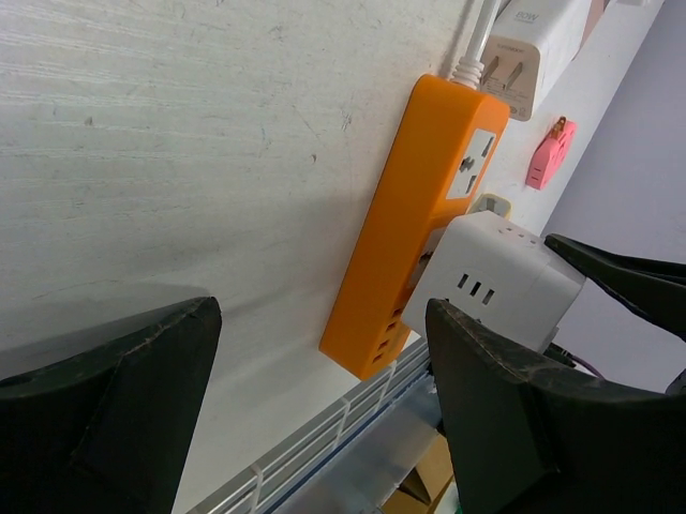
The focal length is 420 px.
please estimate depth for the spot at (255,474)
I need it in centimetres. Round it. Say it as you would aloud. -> twenty-eight centimetres
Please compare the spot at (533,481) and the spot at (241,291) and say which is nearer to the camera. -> the spot at (533,481)
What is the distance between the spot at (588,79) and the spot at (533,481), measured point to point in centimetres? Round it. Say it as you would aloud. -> fifty centimetres
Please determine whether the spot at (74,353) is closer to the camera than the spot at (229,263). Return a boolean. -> true
